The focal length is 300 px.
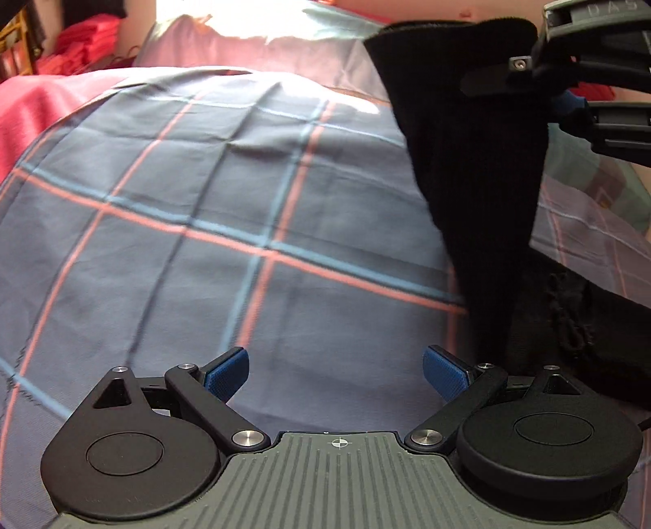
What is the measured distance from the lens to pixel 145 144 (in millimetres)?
247

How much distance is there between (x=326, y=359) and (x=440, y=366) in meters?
0.086

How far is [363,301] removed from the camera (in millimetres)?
216

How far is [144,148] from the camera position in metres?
0.245

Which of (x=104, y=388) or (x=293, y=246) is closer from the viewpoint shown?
(x=104, y=388)

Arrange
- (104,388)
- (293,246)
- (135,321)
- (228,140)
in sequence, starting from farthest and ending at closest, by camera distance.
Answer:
(228,140) > (293,246) > (135,321) > (104,388)

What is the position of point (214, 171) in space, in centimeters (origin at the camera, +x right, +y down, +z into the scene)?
(-10.9, -9.4, 24.3)

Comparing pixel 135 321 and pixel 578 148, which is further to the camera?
pixel 578 148

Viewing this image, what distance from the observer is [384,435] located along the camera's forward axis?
67 mm

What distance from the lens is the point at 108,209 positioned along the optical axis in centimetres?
20.6

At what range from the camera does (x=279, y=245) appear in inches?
8.88

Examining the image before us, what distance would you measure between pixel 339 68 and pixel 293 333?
0.693m

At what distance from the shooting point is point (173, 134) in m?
0.259

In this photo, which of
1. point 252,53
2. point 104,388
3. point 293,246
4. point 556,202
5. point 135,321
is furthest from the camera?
point 252,53

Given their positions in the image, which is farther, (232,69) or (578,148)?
(578,148)

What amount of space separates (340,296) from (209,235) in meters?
0.109

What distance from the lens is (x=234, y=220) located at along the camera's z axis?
22.6cm

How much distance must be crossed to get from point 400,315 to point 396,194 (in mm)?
119

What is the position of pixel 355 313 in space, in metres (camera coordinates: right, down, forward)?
(0.013, 0.026, 0.210)

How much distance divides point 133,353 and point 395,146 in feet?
1.005

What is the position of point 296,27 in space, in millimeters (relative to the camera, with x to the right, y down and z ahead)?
(-105, -643, 585)

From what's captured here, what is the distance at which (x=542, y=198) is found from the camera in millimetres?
324

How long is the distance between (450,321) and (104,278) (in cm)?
26.8
